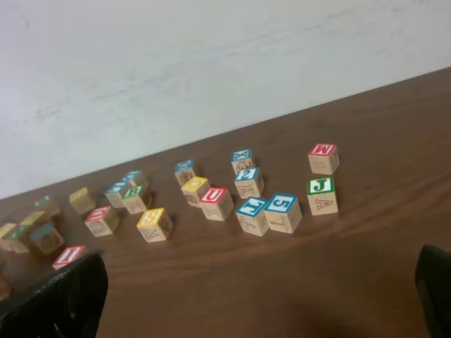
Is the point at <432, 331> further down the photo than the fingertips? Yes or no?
Yes.

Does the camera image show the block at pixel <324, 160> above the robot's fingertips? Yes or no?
Yes.

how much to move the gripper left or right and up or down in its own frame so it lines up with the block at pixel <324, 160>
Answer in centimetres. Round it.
The alignment correction needed for the block at pixel <324, 160> in the tool frame is 9 cm to the right and 9 cm down.

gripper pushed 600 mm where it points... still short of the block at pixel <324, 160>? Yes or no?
No.

